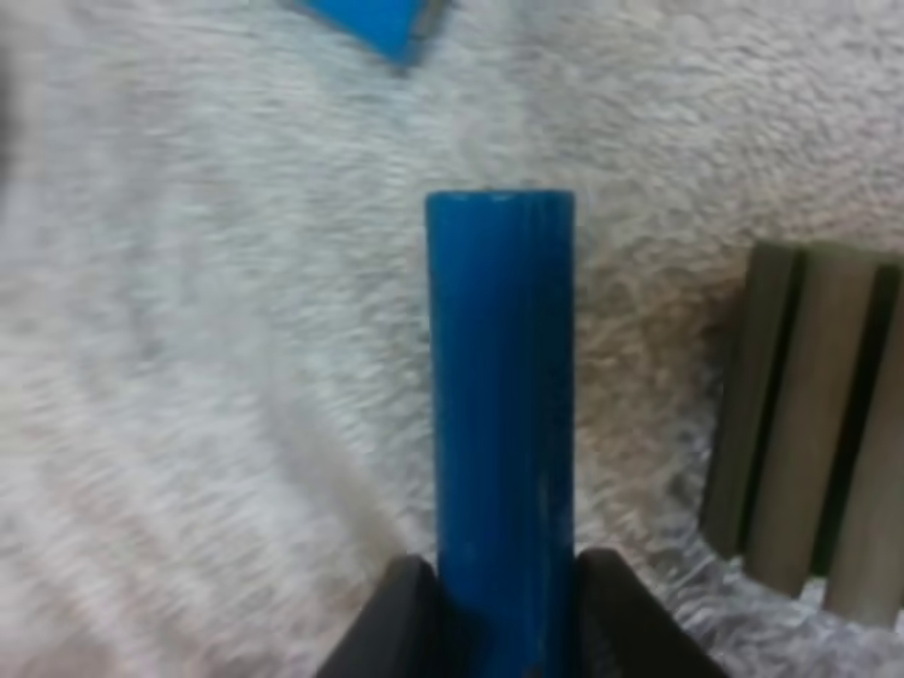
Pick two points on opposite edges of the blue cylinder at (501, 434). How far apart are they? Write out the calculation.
Actual size ≈ 1.4 cm
Opposite edges: (435, 434), (572, 434)
Size in the image = 572 − 435 = 137 px
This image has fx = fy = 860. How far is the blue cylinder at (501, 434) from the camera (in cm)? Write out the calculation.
Distance = focal length × actual size ÷ size in the image = 860 × 1.4 ÷ 137 = 8.8 cm
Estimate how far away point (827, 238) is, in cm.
12.4
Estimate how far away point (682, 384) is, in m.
0.130
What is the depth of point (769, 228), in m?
0.124
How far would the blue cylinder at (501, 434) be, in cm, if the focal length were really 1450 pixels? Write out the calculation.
Distance = focal length × actual size ÷ size in the image = 1450 × 1.4 ÷ 137 = 14.8 cm
